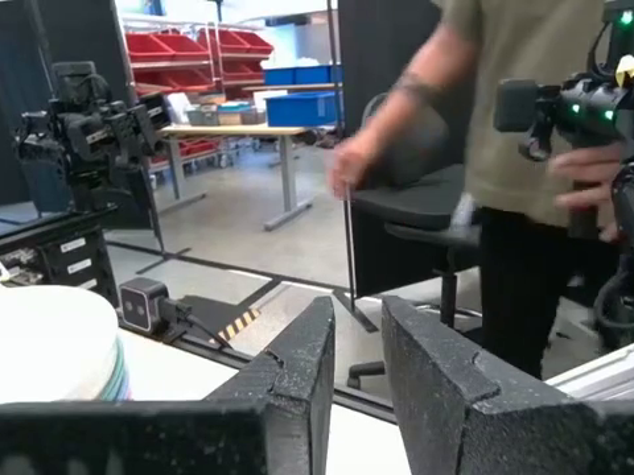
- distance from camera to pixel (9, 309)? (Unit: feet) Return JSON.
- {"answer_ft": 0.9}
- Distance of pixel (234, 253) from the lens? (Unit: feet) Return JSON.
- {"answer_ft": 9.9}
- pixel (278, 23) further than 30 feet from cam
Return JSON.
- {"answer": false}
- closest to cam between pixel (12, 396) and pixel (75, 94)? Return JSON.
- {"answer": "pixel (12, 396)"}
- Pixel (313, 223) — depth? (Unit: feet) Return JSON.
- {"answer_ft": 11.6}
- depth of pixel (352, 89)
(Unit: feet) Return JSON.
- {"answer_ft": 5.4}
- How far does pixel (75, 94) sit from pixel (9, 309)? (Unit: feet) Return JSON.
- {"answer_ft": 1.6}
